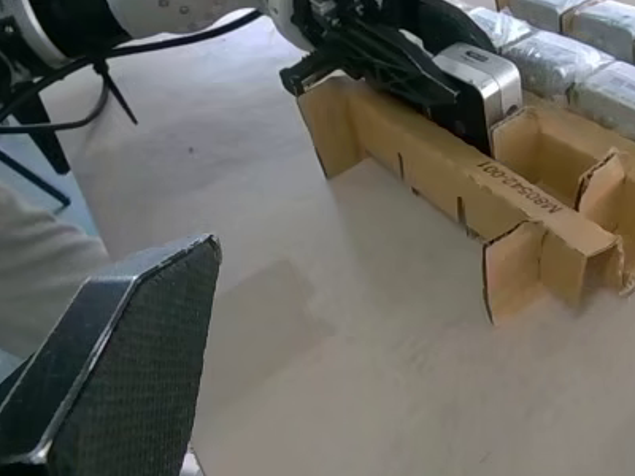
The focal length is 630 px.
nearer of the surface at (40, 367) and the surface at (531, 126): the surface at (40, 367)
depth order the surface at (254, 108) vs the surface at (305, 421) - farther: the surface at (254, 108)
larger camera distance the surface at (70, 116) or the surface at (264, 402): the surface at (70, 116)
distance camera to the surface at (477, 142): 0.270 metres
